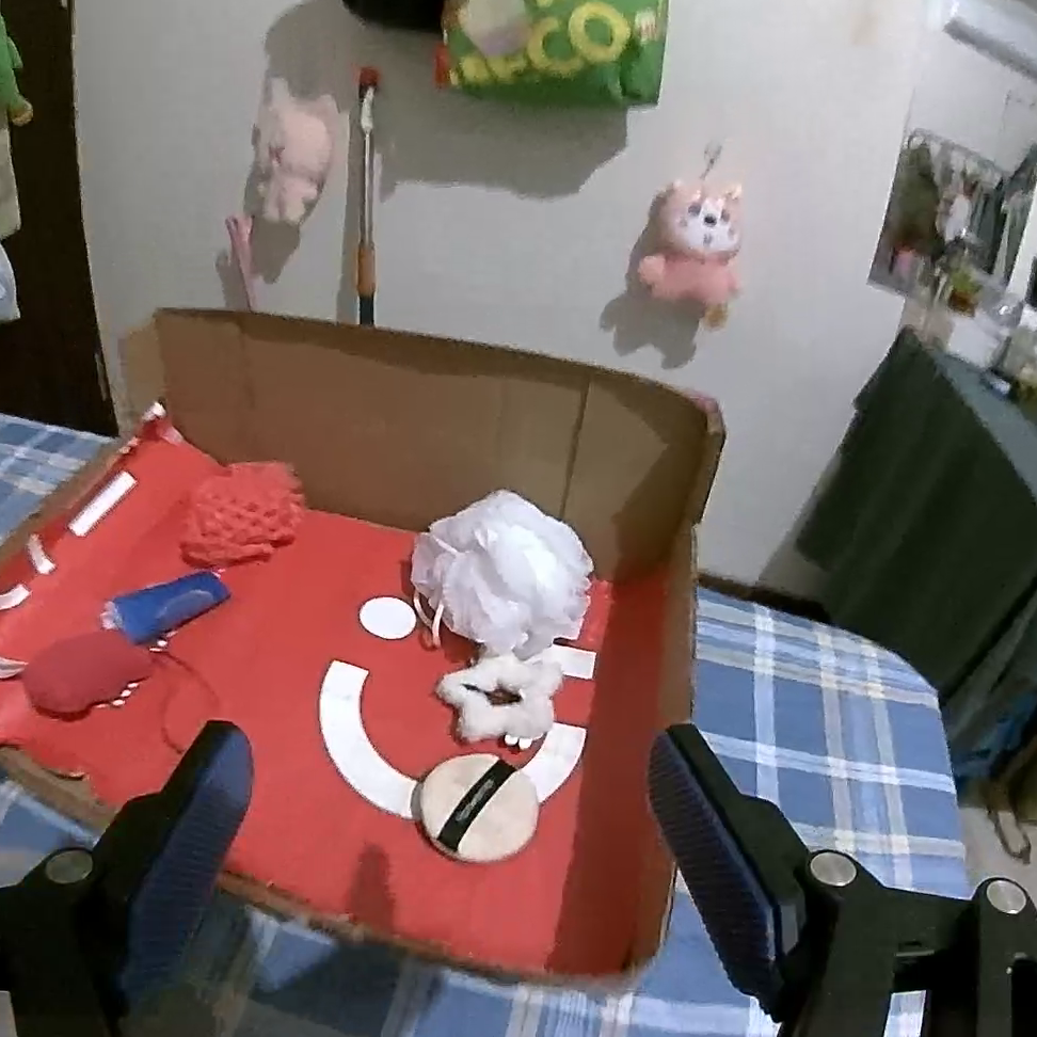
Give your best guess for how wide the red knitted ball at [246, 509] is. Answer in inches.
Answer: 2.9 in
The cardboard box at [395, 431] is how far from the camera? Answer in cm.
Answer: 39.4 cm
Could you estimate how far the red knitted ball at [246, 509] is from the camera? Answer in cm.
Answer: 38.7 cm
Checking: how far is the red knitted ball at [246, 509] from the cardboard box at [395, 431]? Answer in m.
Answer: 0.102 m
